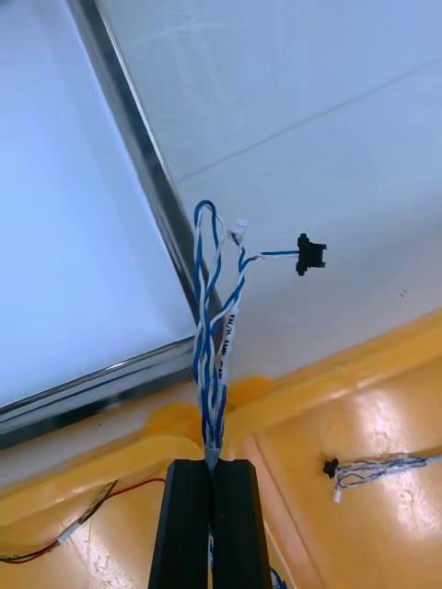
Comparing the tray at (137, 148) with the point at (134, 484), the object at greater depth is the point at (134, 484).
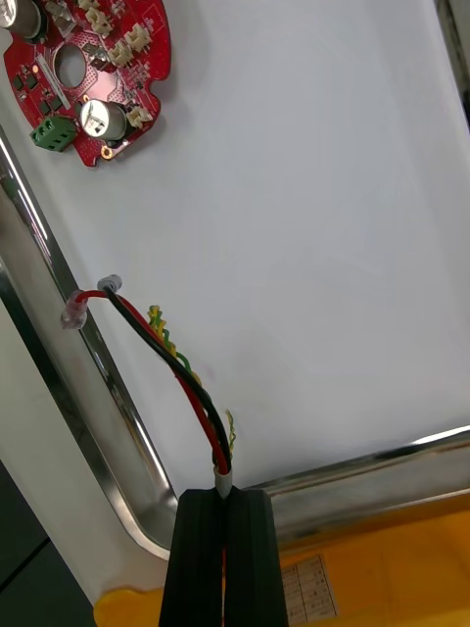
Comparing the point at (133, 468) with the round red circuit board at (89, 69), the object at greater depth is the point at (133, 468).
